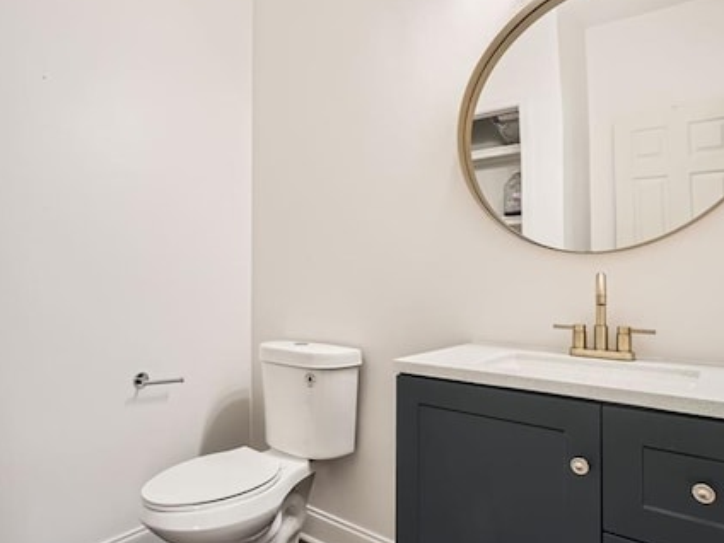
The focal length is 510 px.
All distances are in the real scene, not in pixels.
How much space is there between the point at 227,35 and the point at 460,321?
1.59m

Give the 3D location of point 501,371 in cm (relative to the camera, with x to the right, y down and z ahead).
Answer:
(31, 23, 117)

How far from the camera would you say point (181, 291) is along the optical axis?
1990mm

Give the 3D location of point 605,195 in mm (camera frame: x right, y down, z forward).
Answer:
(660, -207, 1469)

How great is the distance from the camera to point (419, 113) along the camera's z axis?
180 cm

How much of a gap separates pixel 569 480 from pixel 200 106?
1.86 m

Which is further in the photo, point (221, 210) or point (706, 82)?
point (221, 210)

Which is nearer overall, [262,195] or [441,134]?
[441,134]

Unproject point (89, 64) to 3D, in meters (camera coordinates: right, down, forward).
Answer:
(-0.95, -0.72, 1.70)

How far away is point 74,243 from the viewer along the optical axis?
1.65m

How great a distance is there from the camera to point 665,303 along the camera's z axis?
1.37m

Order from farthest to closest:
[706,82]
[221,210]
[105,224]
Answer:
1. [221,210]
2. [105,224]
3. [706,82]

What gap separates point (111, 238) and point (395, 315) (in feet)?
3.46

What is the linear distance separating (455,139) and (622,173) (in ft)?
1.66

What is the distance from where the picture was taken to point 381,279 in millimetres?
1872

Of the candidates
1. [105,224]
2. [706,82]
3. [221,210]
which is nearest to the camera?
[706,82]

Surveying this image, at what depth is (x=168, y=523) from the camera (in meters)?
1.35

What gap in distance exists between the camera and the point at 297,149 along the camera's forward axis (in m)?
2.13

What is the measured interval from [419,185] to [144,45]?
1.16 metres

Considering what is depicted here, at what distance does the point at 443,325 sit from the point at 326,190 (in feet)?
2.35

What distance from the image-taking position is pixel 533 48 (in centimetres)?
159

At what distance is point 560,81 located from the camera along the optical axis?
1.56 m
